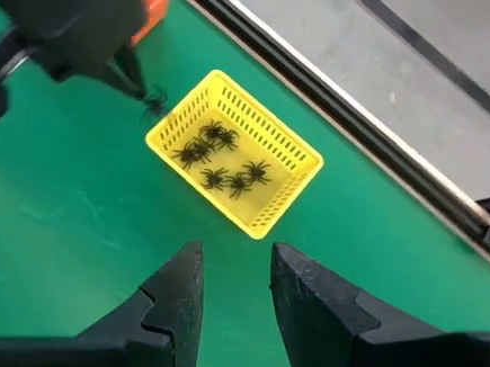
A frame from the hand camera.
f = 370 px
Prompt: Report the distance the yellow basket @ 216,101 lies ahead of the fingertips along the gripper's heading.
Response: 343 millimeters.

